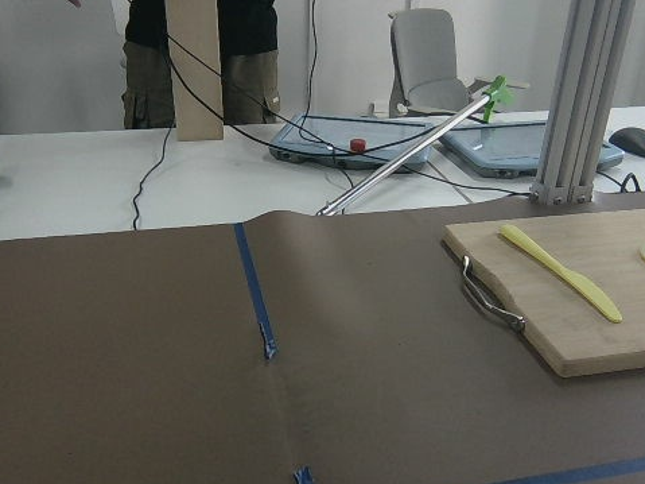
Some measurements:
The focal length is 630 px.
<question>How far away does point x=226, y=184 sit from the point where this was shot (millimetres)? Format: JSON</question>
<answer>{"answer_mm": 1065}</answer>
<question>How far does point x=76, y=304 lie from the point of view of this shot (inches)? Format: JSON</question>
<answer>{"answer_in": 21.8}</answer>
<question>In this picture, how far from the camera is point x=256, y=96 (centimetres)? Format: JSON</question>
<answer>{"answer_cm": 161.9}</answer>
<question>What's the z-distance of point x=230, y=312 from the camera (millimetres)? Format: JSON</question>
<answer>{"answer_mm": 548}</answer>
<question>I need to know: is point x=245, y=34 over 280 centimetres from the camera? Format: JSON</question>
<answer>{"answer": false}</answer>
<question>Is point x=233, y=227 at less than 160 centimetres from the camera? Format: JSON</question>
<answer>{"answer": true}</answer>
